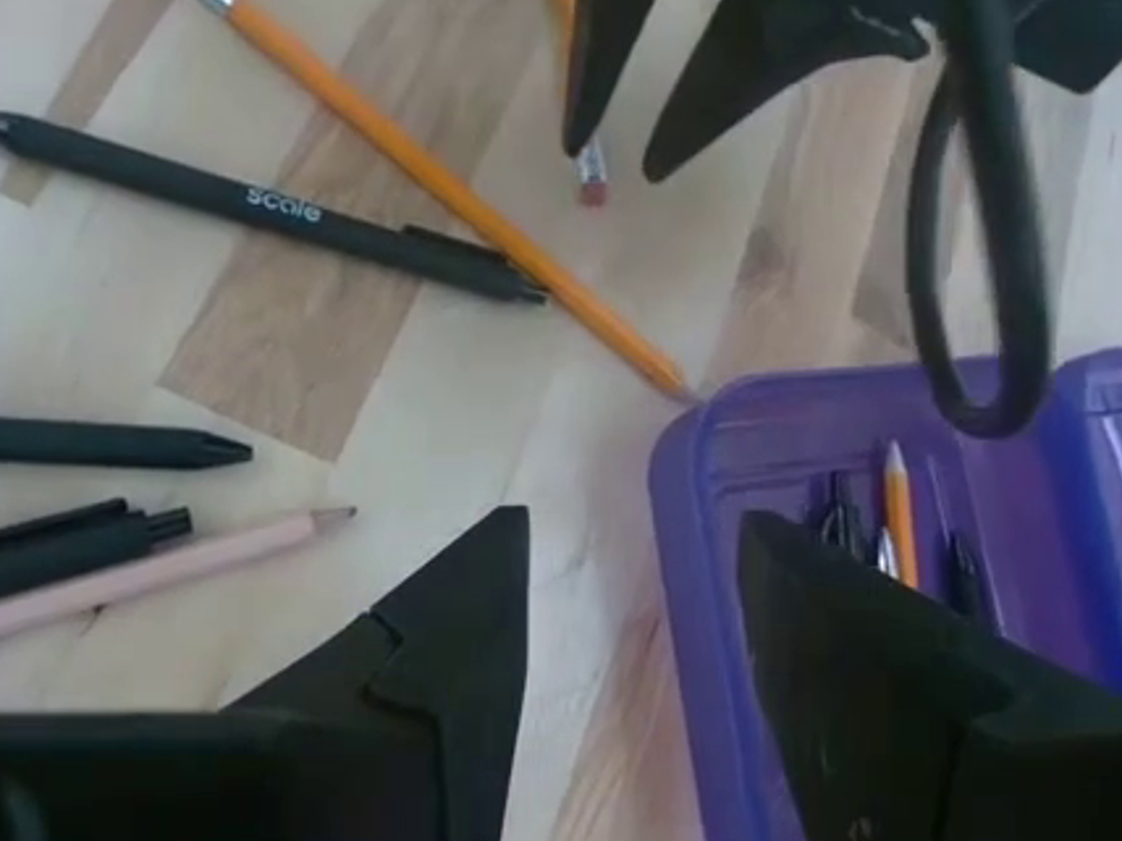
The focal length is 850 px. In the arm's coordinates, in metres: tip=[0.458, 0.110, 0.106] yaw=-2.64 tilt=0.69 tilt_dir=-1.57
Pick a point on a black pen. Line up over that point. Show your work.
Black pen: pixel (415, 252)
Spot straight below the gripper: (426, 567)
Error right in the image ≈ -0.009 m
Error up in the image ≈ 0.082 m
Image right, in the arm's axes = (cos(yaw), sin(yaw)) = (cos(-2.64), sin(-2.64)) = (-0.877, -0.481)
Image up, in the arm's axes = (-sin(yaw), cos(yaw)) = (0.481, -0.877)
Move = error right × image right + error up × image up = -0.009 × (-0.877, -0.481) + 0.082 × (0.481, -0.877) = (0.047, -0.068) m
Goal = tip + move = (0.458, 0.110) + (0.047, -0.068) = (0.505, 0.042) m
Distance to move = √(0.047² + (-0.068)²) = 0.083 m
Already lined up (within 0.02 m)? 0.083 ≥ 0.02, so no
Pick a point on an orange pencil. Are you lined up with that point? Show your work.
Orange pencil: pixel (900, 504)
Spot straight below the gripper: (426, 567)
Error right in the image ≈ 0.146 m
Error up in the image ≈ 0.021 m
Image right, in the arm's axes = (cos(yaw), sin(yaw)) = (cos(-2.64), sin(-2.64)) = (-0.877, -0.481)
Image up, in the arm's axes = (-sin(yaw), cos(yaw)) = (0.481, -0.877)
Move = error right × image right + error up × image up = 0.146 × (-0.877, -0.481) + 0.021 × (0.481, -0.877) = (-0.118, -0.089) m
Goal = tip + move = (0.458, 0.110) + (-0.118, -0.089) = (0.340, 0.021) m
Distance to move = √((-0.118)² + (-0.089)²) = 0.148 m
Lined up (within 0.02 m)? 0.148 ≥ 0.02, so no
